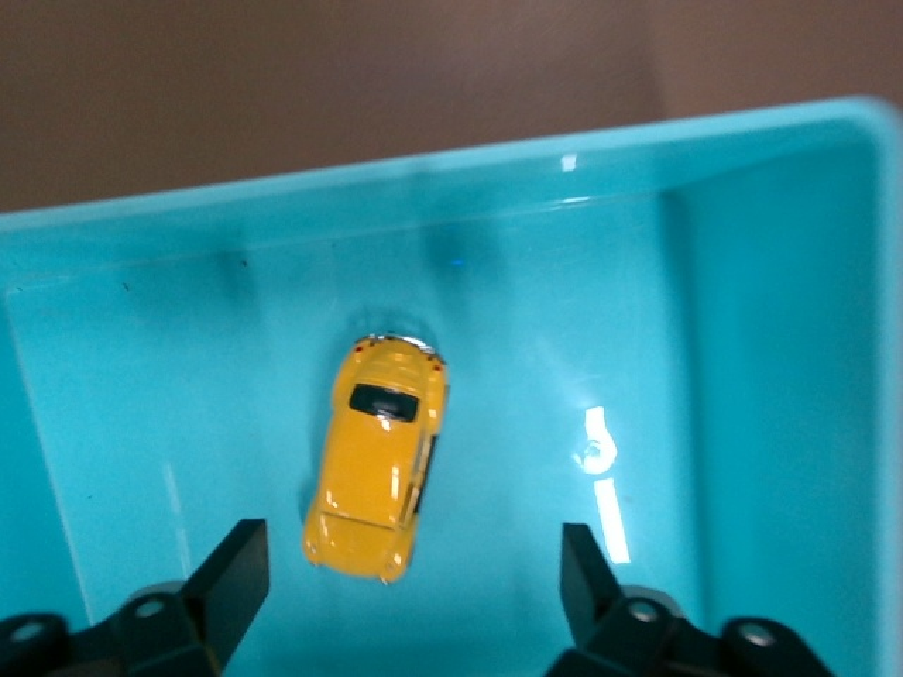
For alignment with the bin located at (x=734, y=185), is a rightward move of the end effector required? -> Yes
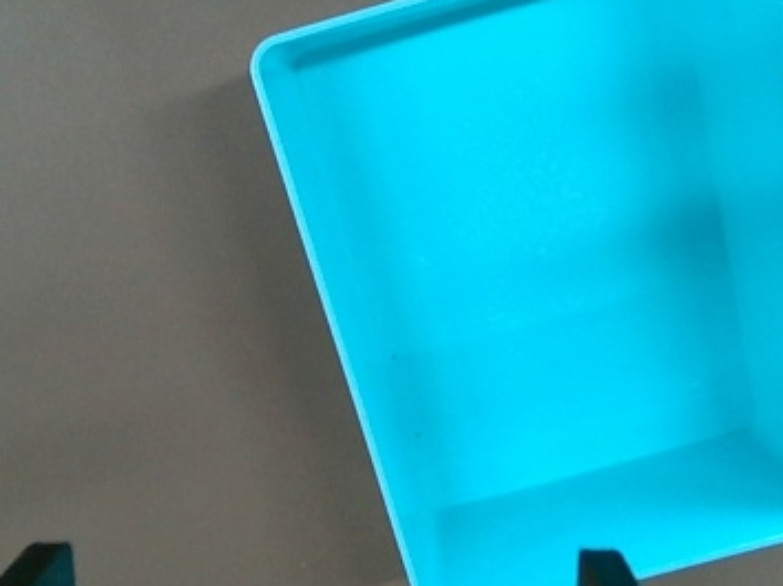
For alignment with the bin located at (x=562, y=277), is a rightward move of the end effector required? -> Yes
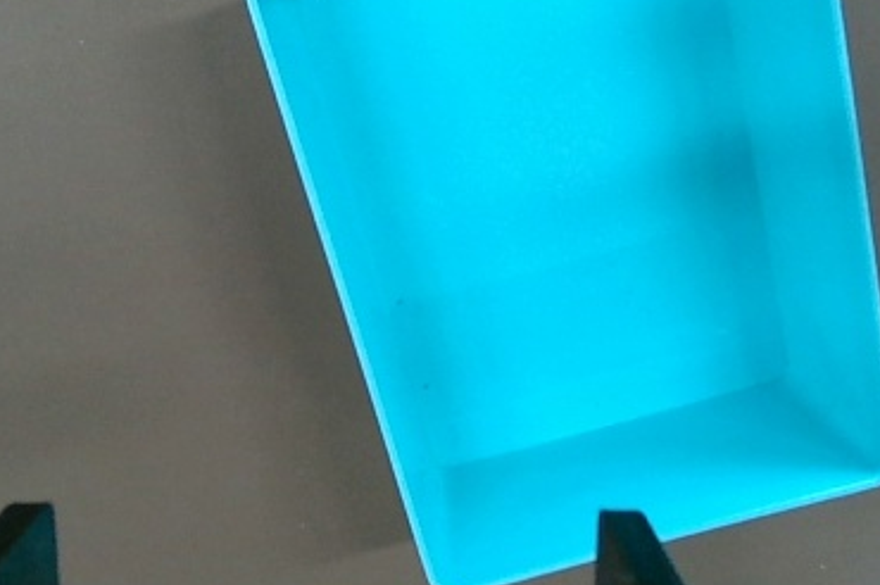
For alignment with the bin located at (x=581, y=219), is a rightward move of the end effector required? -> Yes
